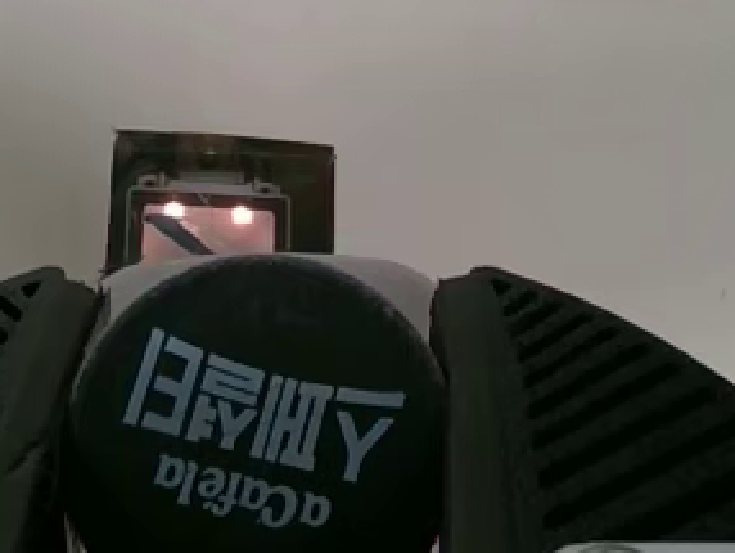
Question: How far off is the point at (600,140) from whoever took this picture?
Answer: 358 millimeters.

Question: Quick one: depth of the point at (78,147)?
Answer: 314 millimeters.

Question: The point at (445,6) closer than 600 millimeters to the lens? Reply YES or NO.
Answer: YES.

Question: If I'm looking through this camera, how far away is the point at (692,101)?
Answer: 371 millimeters.

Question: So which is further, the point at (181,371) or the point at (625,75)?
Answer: The point at (625,75).

